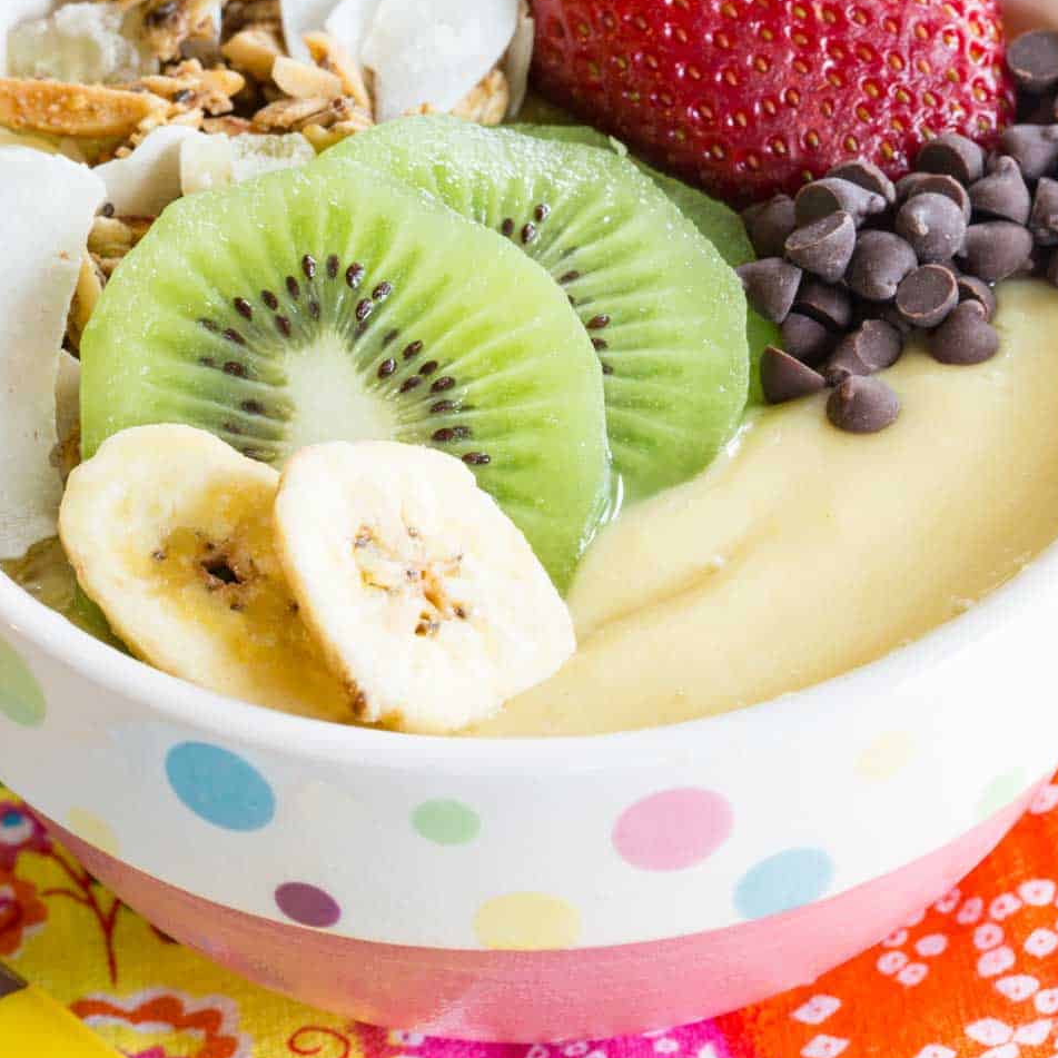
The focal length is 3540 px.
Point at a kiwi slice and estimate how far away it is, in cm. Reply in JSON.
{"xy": [355, 344], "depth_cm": 29.4}
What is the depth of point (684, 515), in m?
0.292
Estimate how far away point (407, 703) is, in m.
0.268
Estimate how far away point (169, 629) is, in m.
0.272
